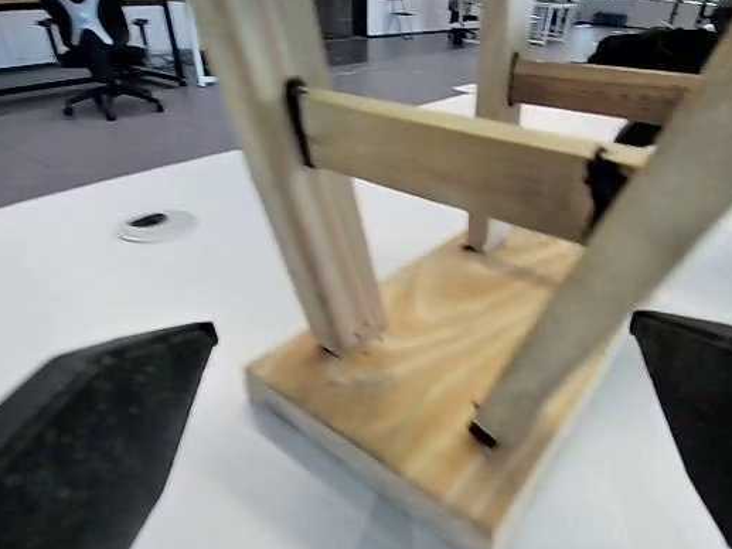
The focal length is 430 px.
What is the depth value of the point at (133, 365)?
73 millimeters

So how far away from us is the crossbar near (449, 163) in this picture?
120 millimeters

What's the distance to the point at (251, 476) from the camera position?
186 millimeters

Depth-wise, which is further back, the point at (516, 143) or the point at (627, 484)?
the point at (627, 484)

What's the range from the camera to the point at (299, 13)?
140 millimeters

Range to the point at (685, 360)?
72 millimeters

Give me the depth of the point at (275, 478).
185 millimeters

